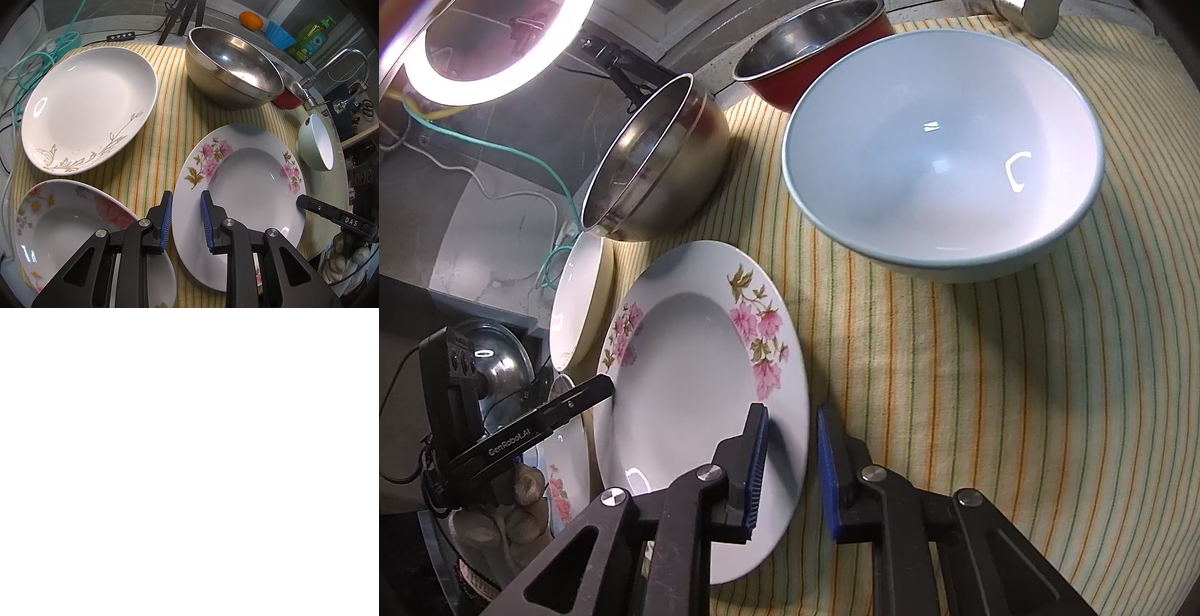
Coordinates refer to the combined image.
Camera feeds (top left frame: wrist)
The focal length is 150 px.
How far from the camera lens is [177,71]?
7.60 inches

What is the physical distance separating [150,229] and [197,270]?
0.070m

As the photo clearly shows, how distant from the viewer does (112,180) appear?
12.9 centimetres

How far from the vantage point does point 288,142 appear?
21.5 centimetres

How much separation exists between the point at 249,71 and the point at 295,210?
225 mm

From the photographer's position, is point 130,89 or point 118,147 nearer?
point 118,147

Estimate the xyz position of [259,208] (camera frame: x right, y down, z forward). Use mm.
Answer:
(89, 63, 157)

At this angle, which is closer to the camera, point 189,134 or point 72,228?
point 72,228

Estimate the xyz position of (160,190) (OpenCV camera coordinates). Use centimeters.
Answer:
(-2.6, 3.3, 14.0)

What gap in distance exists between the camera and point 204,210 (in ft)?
0.327

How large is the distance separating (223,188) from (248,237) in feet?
0.282

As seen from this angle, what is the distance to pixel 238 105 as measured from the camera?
16.3 cm

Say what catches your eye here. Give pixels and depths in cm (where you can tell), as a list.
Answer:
- striped cloth (165, 132): 15.6 cm
- rose-patterned plate (71, 227): 9.5 cm
- large steel bowl (232, 68): 19.2 cm
- faucet (331, 62)
- blue cup (279, 35)
- soap bottle (312, 35)

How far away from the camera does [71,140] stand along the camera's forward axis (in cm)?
12.3

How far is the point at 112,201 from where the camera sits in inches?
3.77

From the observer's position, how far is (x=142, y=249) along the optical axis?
2.51 inches

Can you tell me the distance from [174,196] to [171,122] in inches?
3.34

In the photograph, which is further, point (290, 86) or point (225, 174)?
point (290, 86)
